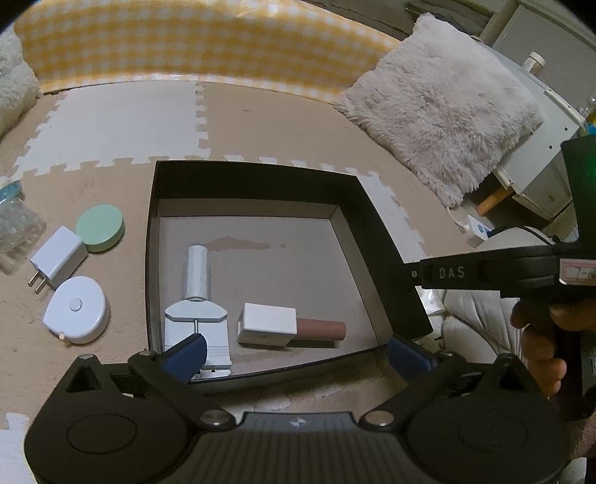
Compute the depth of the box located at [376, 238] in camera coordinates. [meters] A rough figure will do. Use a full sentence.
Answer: The box located at [376, 238] appears at a camera distance of 0.25 meters.
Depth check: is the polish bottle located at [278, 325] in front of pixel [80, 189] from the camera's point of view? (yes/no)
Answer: yes
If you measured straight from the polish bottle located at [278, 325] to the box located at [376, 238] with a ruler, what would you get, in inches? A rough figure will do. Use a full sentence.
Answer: The distance from the polish bottle located at [278, 325] to the box located at [376, 238] is 5 inches.
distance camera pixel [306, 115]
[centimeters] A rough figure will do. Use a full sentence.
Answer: The z-distance from the camera to pixel [306, 115] is 49 centimeters.
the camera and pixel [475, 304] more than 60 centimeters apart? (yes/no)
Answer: no
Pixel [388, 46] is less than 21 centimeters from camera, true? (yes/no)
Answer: no
